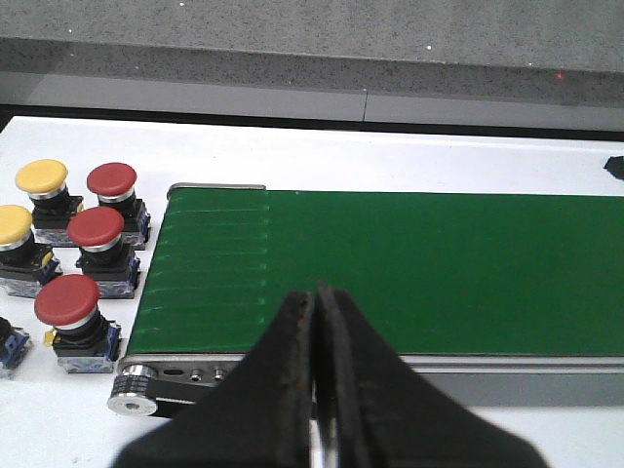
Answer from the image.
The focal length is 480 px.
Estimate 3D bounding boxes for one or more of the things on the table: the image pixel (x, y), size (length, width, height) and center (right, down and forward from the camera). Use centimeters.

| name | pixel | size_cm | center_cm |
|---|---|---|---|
| black plastic part | [90, 339] | [3.8, 1.5, 5.0] | [-15.6, 7.8, 33.9] |
| black plastic part | [106, 257] | [3.5, 1.3, 5.6] | [-16.1, 2.8, 38.1] |

